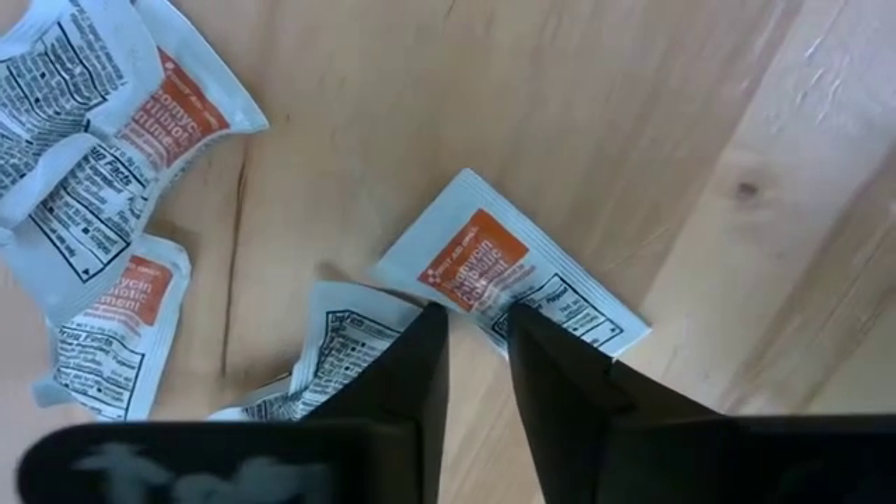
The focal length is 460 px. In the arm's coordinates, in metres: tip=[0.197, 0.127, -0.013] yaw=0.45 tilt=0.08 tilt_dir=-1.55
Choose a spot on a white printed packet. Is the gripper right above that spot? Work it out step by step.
White printed packet: at (473, 259)
Where the gripper would land: (489, 326)
Error right in the picture ≈ -0.005 m
Error up in the picture ≈ 0.018 m
Picture right, in the arm's axes = (cos(yaw), sin(yaw)) = (cos(0.45), sin(0.45)) = (0.900, 0.435)
Picture up, in the arm's axes = (-sin(yaw), cos(yaw)) = (-0.435, 0.900)
Move = error right × picture right + error up × picture up = -0.005 × (0.900, 0.435) + 0.018 × (-0.435, 0.900) = (-0.012, 0.014) m
Target = tip + move = (0.197, 0.127) + (-0.012, 0.014) = (0.185, 0.141) m
Length of the move = √((-0.012)² + 0.014²) = 0.018 m
Lined up (within 0.02 m)? 0.018 < 0.02, so yes
